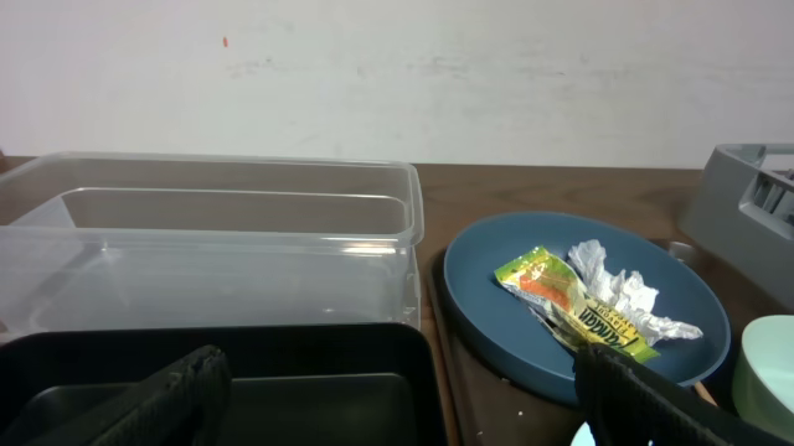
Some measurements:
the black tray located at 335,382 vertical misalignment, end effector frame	down 0.147 m
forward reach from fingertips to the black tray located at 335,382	0.129 m
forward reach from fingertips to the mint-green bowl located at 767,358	0.142 m
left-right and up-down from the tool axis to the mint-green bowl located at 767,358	right 0.261 m, down 0.139 m
